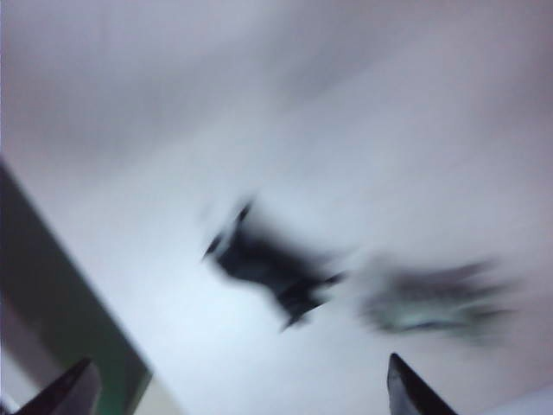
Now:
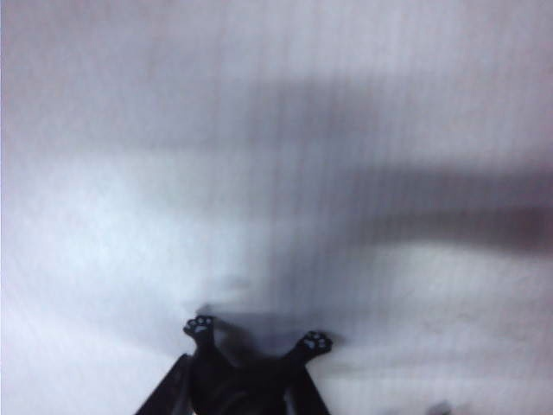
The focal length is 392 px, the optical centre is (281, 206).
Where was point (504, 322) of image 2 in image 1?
[369, 189]
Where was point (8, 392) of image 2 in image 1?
[137, 327]
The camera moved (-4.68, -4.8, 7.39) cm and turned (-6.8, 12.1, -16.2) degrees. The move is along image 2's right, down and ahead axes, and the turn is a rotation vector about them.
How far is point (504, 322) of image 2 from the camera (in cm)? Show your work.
Same point in image 1: (369, 189)
Lens distortion: small
Without the rotation = (369, 189) rotated by (6.8, -12.1, 16.2) degrees = (294, 157)
Shift in x = 294 - 504 = -210 px
Pixels from centre = 294 - 281 = 13 px
Depth = (focal length * move right - pixels from centre * move ahead) / shift = (392 * (-4.68) - 13 * 7.39) / (-210) = (-1834.56 - 96.07) / (-210) = -1930.63 / (-210) = 9.2 cm
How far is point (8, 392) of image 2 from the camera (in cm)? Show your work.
Same point in image 1: (137, 327)
Lens distortion: small
Without the rotation = (137, 327) rotated by (6.8, -12.1, 16.2) degrees = (14, 228)
Shift in y = 228 - 392 = -164 px
Pixels from centre = 228 - 206 = 22 px
Depth = (focal length * move down - pixels from centre * move ahead) / shift = (392 * (-4.8) - 22 * 7.39) / (-164) = (-1881.6 - 162.58) / (-164) = -2044.18 / (-164) = 12.5 cm
